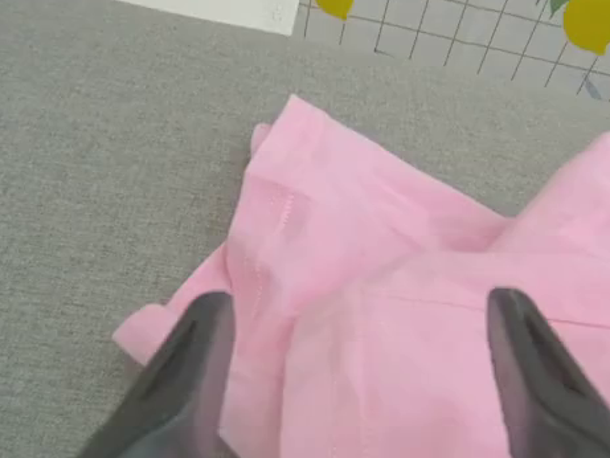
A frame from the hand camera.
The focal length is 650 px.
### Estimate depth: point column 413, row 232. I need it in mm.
Approximately 252 millimeters.

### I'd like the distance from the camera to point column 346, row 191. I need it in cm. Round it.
Somewhere near 25 centimeters.

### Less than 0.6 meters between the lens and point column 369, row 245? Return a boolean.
true

